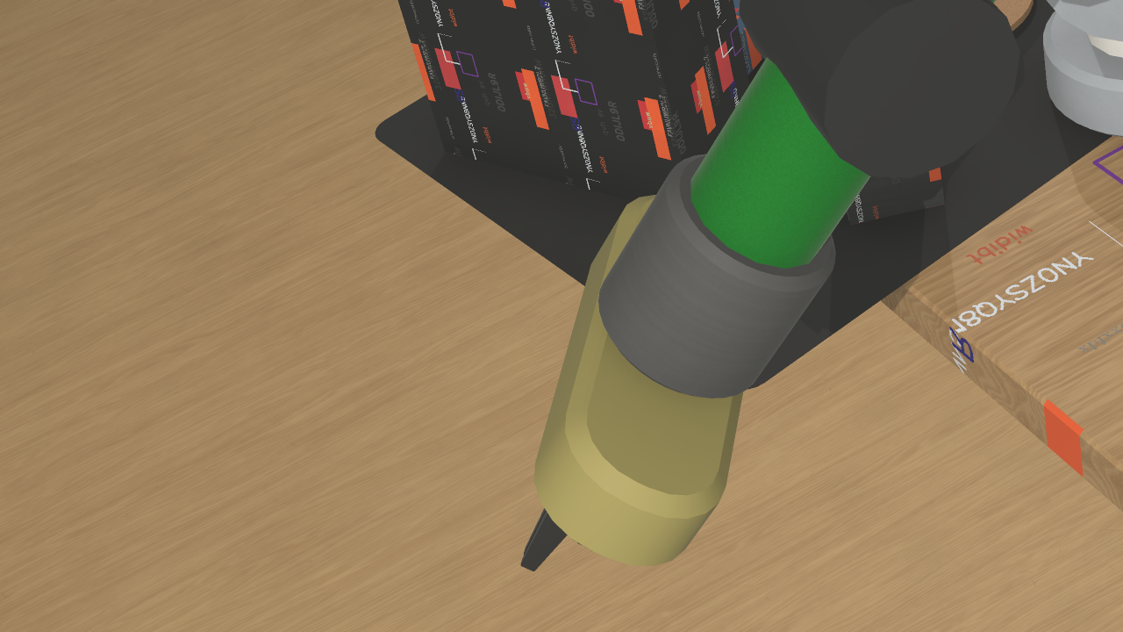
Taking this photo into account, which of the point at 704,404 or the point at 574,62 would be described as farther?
the point at 574,62

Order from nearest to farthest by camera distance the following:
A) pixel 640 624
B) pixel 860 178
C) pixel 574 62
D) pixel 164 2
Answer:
pixel 860 178
pixel 574 62
pixel 640 624
pixel 164 2

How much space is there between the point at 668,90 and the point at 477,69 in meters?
0.121

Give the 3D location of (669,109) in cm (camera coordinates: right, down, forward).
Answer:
(5.2, -10.0, 107.9)

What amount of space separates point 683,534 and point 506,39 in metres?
0.523

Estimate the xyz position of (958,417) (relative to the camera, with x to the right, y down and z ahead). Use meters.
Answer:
(0.351, 0.090, 1.983)

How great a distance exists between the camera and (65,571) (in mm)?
2080

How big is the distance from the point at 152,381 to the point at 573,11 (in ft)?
4.188

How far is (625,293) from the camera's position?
0.650m

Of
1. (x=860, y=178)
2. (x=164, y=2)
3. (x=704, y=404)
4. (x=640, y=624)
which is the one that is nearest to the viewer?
(x=860, y=178)

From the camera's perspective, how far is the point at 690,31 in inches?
42.36

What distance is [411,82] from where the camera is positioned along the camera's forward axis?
256.5 centimetres

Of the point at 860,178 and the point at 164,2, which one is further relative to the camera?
the point at 164,2

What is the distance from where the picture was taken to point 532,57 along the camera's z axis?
1114mm

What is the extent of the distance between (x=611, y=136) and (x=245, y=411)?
114.2 cm

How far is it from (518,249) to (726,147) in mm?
1677

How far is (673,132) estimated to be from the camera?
1.090 metres

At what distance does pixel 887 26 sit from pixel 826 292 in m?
0.507

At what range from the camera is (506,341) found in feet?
7.187

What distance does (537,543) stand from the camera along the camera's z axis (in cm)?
73.4

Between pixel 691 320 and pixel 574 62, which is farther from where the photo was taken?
pixel 574 62

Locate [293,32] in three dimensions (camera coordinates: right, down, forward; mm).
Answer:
(-323, -342, 2699)

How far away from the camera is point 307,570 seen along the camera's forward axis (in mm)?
2013
